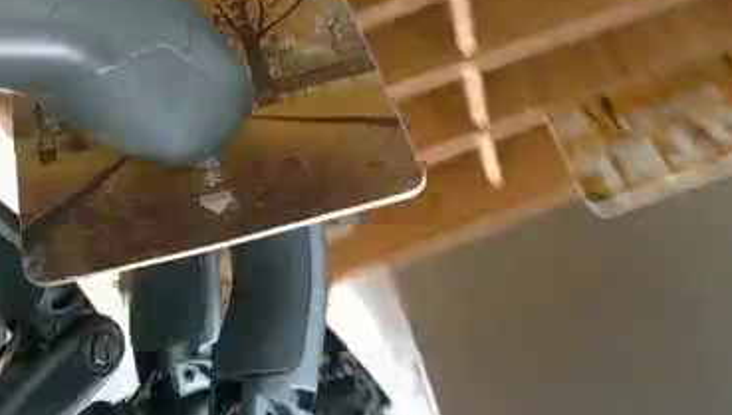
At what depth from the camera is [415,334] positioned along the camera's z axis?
1.208ft

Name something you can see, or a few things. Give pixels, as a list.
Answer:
- card [298, 90]

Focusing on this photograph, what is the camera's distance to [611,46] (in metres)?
0.226

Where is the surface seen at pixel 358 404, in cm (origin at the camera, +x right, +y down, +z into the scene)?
(-2.5, 49.0, 212.2)

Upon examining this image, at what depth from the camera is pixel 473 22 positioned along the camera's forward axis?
0.209 metres

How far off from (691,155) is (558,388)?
0.151 meters

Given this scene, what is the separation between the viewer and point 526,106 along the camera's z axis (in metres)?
0.229

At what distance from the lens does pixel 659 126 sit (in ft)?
0.725

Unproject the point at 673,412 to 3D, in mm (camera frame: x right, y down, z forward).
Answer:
(111, 75, 326)

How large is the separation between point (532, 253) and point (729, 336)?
0.259 feet

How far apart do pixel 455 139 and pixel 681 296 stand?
0.160 m

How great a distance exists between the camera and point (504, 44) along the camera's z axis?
21.0 cm

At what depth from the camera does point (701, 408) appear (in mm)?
325

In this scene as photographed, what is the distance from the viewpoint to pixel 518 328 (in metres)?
0.357

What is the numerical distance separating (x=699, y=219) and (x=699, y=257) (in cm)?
1.6
